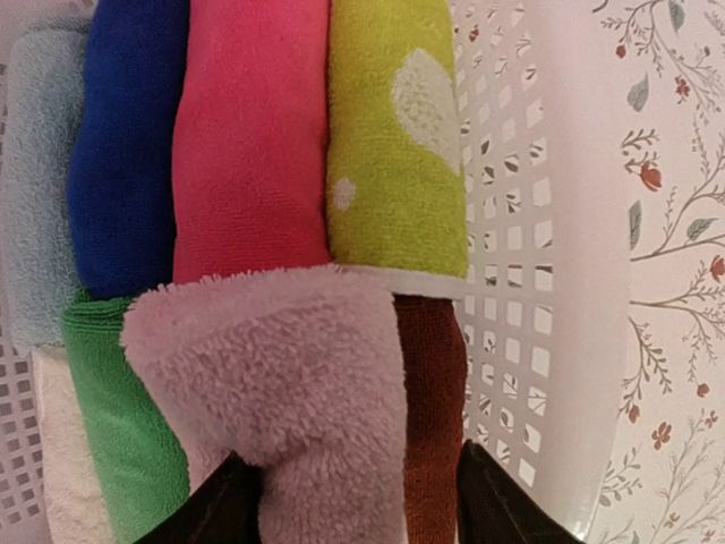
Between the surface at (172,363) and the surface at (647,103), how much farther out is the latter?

Looks like 9.4 centimetres.

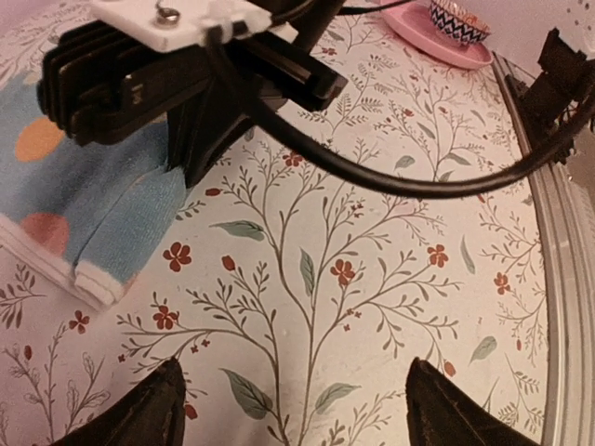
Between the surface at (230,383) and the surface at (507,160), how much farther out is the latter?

Looks like 14.9 centimetres.

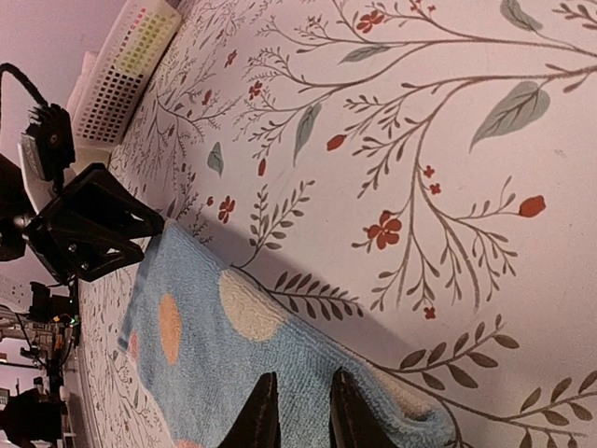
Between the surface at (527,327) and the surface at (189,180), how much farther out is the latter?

Looks like 16.9 centimetres.

